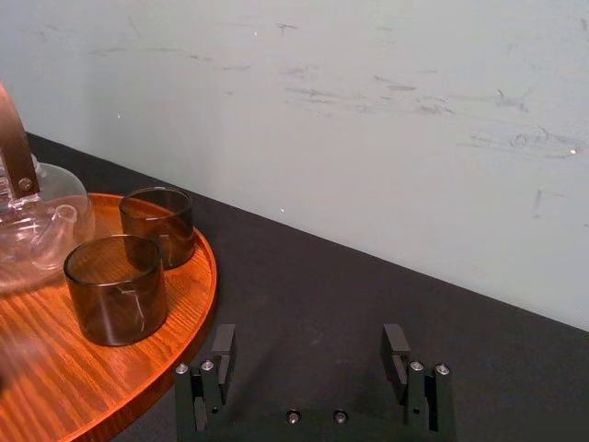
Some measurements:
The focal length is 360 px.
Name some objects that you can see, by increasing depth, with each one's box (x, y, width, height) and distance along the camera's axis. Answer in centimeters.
- round wooden tray: [0, 194, 217, 248], 23.9 cm
- brown glass cup: [64, 235, 103, 111], 24.2 cm
- clear glass teapot: [0, 83, 95, 213], 29.5 cm
- brown glass cup: [120, 187, 75, 82], 37.1 cm

